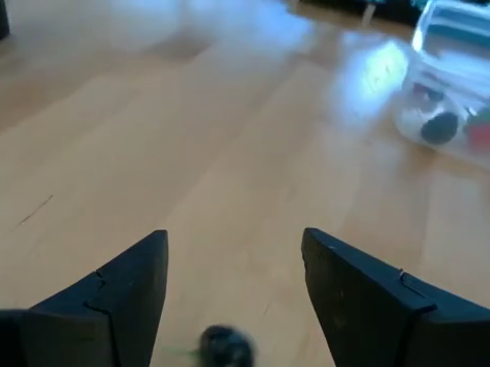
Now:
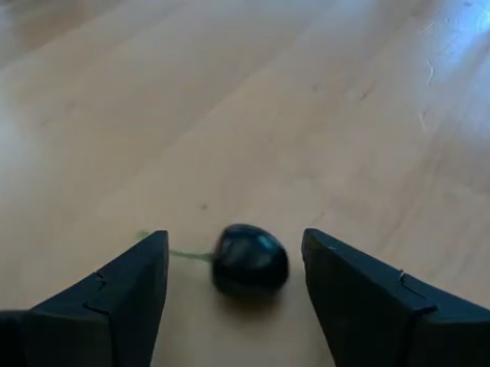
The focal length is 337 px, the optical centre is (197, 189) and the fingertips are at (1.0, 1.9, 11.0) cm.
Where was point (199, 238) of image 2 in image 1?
[183, 333]
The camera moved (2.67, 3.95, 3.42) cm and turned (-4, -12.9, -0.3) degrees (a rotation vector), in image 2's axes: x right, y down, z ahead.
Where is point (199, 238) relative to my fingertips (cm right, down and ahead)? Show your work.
In image 1: (183, 333)
Lens distortion: small
With the camera's turn undone = (183, 333) rotated by (4, 12.9, 0.3) degrees = (258, 308)
Parallax in y = 308 − 238 = 70 px
Pixels from centre = 308 − 189 = 119 px
Depth = (focal length × move down − pixels from centre × move ahead) ÷ parallax = (337 × 3.95 − 119 × 3.42) ÷ 70 = (1331.15 − 406.98) ÷ 70 = 924.17 ÷ 70 = 13.2 cm
Right of the camera = (x − centre x) × depth ÷ focal length = (199 − 197) × 13.2 ÷ 337 = 0.1 cm
Down from the camera = (y − centre y) × depth ÷ focal length = (238 − 189) × 13.2 ÷ 337 = 1.9 cm
Offset = (right, down, depth) − fingertips = (0.1, 1.9, 13.2) − (1.0, 1.9, 11.0) = (-0.9, 0.0, 2.2) cm
Between the fingers? no
